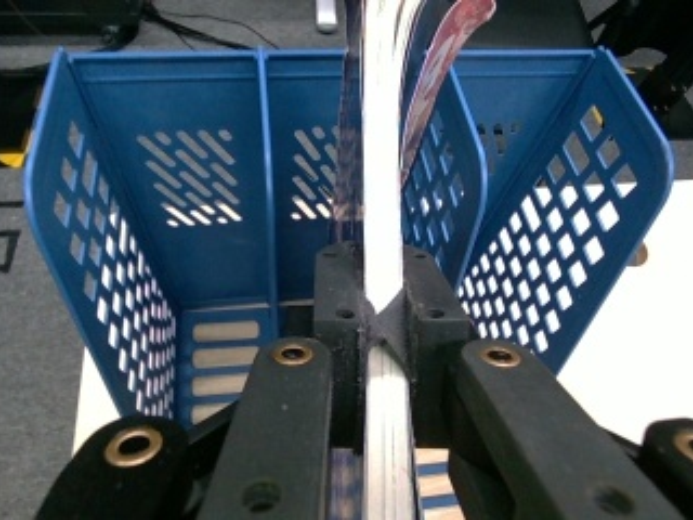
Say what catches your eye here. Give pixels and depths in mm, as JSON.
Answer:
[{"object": "rack", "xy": [141, 248], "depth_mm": 297}, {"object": "magazine", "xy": [386, 163], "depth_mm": 95}]

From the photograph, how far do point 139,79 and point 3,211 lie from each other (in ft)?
4.039

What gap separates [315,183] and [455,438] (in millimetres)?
234

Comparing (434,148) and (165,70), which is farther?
(434,148)

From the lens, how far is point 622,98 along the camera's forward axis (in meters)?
0.220

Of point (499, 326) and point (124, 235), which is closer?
point (124, 235)

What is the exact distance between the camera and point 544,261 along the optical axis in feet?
0.954

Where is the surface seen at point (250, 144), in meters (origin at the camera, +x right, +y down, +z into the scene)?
(-0.053, -0.064, 0.258)

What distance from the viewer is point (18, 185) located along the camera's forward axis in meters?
1.198

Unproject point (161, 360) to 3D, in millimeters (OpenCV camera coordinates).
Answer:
(-134, 73, 333)

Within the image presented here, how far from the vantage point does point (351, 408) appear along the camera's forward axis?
0.272 ft

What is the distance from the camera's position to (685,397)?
17.49 inches

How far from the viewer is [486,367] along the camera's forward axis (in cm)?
7.2

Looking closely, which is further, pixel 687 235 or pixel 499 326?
pixel 687 235

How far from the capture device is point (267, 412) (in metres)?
0.061

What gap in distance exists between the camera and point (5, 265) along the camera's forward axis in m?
1.089

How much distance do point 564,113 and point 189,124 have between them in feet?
0.660

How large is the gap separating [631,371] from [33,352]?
1108 mm
